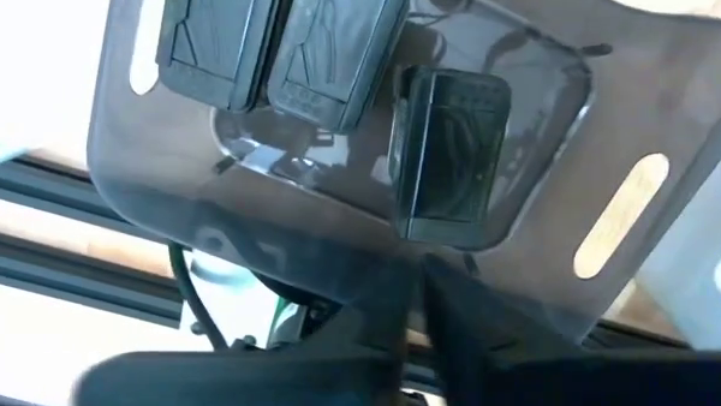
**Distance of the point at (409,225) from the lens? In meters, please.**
0.123

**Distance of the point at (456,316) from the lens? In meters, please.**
0.072

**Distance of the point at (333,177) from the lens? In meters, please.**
0.209

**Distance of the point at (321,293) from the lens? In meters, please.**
0.172

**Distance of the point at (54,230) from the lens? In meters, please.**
0.219

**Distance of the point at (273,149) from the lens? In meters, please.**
0.202

